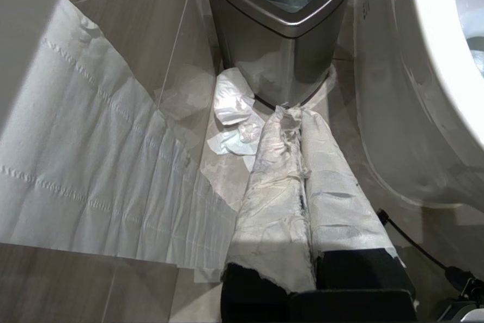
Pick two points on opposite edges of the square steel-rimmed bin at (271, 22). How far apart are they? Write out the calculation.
Actual size ≈ 21.4 cm
Edges: (216, 22), (340, 22)
Size in the image = 340 − 216 = 124 px
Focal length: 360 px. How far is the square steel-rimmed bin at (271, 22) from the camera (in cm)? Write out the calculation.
Distance from the camera = focal length × actual size ÷ size in the image = 360 × 21.4 ÷ 124 = 62.1 cm
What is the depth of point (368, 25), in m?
0.73
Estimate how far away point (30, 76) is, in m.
0.13
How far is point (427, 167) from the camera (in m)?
0.59
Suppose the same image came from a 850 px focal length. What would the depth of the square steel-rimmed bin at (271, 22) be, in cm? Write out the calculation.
Distance from the camera = focal length × actual size ÷ size in the image = 850 × 21.4 ÷ 124 = 146.7 cm
